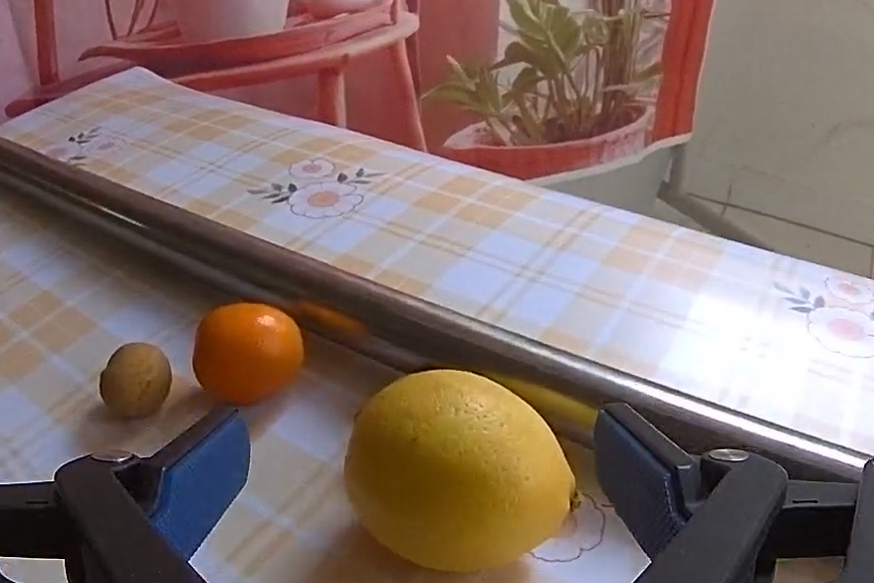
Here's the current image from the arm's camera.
If the small orange tangerine at <248, 354> were slid straight toward the large yellow citrus fruit at <458, 475>, would it move right or left across the image?
=> right
Turn the picture a quarter turn clockwise: would the large yellow citrus fruit at <458, 475> be above or below the small orange tangerine at <248, 354>?
=> below
When a scanner sweeps this picture from top to bottom, does it reach the large yellow citrus fruit at <458, 475> later than the small orange tangerine at <248, 354>?
=> yes
